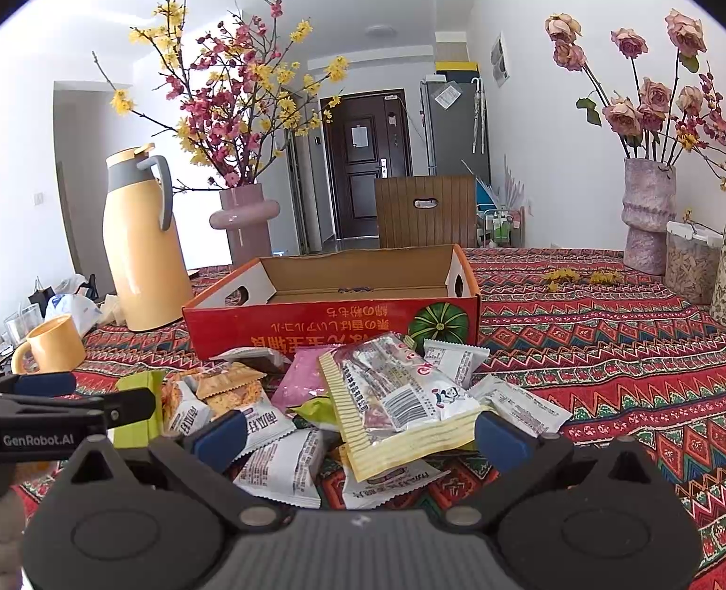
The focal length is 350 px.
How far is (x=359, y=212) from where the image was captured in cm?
493.9

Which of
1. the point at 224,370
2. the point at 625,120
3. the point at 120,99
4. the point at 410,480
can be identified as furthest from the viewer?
the point at 625,120

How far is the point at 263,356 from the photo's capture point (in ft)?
1.026

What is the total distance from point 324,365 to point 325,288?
0.297 metres

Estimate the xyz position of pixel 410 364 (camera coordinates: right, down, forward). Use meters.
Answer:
(0.032, 0.047, 0.234)

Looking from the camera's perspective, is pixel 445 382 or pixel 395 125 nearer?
pixel 445 382

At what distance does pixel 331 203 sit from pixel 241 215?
14.273 feet

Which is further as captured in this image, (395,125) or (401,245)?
(395,125)

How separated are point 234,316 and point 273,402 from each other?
11.8cm

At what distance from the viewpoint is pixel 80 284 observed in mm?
2051

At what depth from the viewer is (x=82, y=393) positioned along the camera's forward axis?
33.3cm

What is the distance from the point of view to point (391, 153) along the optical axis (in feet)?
15.185

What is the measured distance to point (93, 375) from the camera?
1.235ft

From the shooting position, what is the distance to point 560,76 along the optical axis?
3.635ft

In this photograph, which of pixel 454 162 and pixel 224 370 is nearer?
pixel 224 370

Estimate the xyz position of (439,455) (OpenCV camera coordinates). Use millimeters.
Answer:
(52, 109, 216)

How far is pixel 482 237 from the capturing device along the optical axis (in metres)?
2.075

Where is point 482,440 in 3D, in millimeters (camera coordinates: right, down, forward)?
(44, 52, 114)

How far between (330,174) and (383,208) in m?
3.768

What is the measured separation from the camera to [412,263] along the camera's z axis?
0.535 meters

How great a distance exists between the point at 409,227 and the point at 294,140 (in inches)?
120.69

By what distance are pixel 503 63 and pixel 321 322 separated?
2.379m

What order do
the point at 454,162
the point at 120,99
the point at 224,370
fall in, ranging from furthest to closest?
1. the point at 454,162
2. the point at 120,99
3. the point at 224,370
